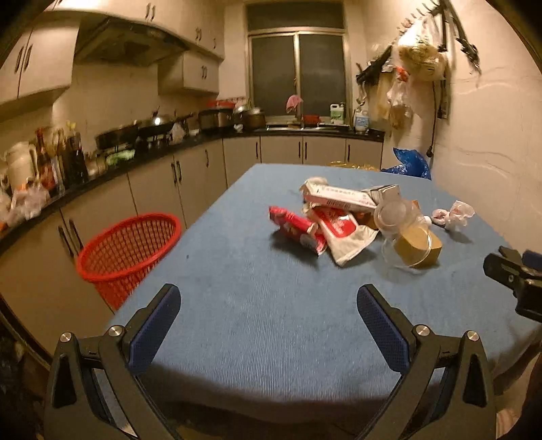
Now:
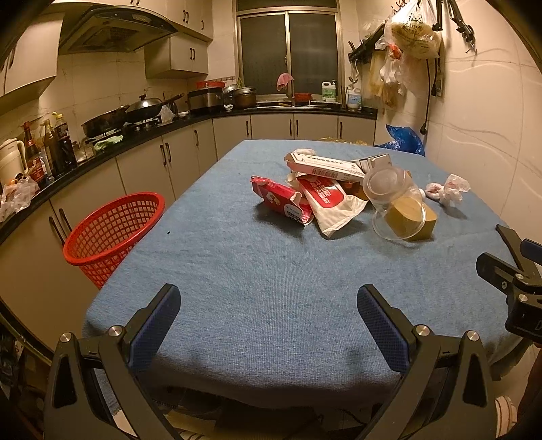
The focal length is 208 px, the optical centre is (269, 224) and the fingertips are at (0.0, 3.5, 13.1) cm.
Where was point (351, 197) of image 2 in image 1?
[363, 227]
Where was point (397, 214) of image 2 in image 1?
[405, 243]
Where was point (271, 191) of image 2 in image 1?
[288, 221]
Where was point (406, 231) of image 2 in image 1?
[413, 259]
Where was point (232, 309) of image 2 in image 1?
[252, 333]
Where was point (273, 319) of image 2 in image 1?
[292, 342]
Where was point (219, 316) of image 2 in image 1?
[239, 340]
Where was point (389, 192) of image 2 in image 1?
[398, 223]
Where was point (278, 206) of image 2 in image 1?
[294, 235]
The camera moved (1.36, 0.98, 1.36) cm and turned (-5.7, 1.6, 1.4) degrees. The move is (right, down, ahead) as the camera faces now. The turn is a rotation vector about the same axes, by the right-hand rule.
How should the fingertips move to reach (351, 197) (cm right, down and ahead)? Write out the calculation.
Match in image 1: (363, 227)
Lens distortion: small
Without the rotation = (363, 227) rotated by (5.7, -1.6, -1.4) degrees = (356, 204)
Disparity in y = 204 − 197 = 7 px, too small to triangulate
Depth by eye ≈ 25.1 cm
Right of the camera ≈ 10.6 cm
Down from the camera ≈ -3.5 cm
Offset = (right, down, depth) − fingertips = (10.6, -3.5, 25.1) − (0.0, 3.5, 13.1) = (10.6, -7.0, 12.0) cm
If I closed now, would that point be between the fingertips? no
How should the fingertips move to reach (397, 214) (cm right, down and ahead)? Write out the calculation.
Match in image 1: (405, 243)
Lens distortion: too large to triangulate
Depth by eye ≈ 22.7 cm
Right of the camera ≈ 16.2 cm
Down from the camera ≈ -1.4 cm
Offset = (right, down, depth) − fingertips = (16.2, -1.4, 22.7) − (0.0, 3.5, 13.1) = (16.2, -4.9, 9.6) cm
If I closed now, would that point be between the fingertips? no
